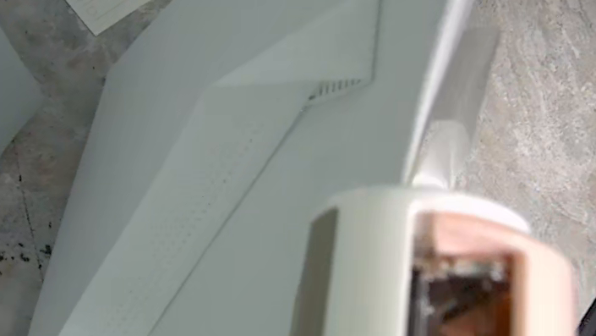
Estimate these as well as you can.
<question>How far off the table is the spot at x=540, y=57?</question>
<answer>0.0 inches</answer>
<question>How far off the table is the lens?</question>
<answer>12.7 inches</answer>
